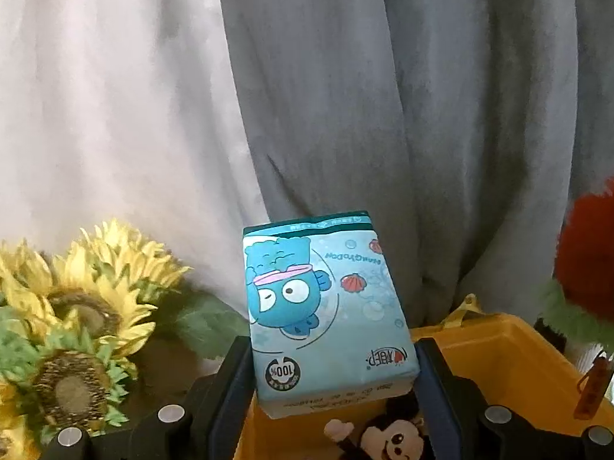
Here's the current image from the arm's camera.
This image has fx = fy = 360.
Would a 100 millimetres slot accommodate the blue tissue pack at <327, 312> widthwise? (Y/N)
Y
How far is the Mickey Mouse plush at <380, 451> from me, looking through this camera? Measure in mm. Roughly is fine. Write numbers in words.
two hundred ninety-one millimetres
Is the yellow basket at <516, 348> or the blue tissue pack at <327, 312> the nearer one?
the blue tissue pack
